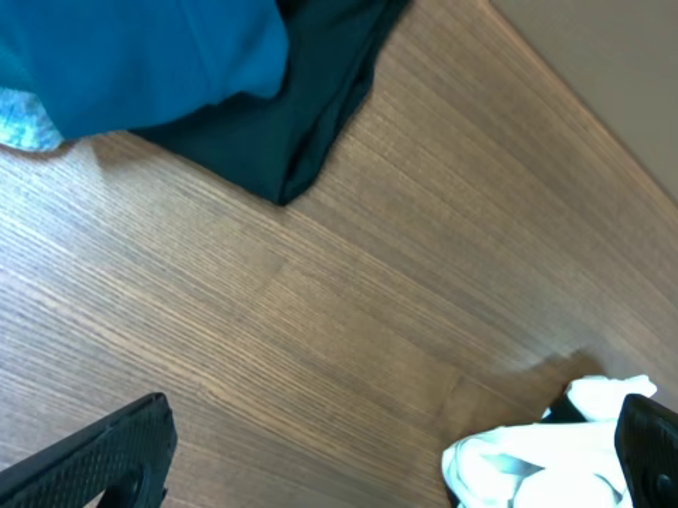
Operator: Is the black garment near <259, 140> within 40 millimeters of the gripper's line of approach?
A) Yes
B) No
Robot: B
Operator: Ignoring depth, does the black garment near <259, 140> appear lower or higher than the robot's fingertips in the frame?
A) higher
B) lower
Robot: A
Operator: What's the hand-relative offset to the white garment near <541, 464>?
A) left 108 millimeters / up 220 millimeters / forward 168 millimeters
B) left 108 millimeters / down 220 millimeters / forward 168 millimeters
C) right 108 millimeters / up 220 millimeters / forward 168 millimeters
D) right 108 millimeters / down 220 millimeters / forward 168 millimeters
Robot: D
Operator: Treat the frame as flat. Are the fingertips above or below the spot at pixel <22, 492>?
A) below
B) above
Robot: B
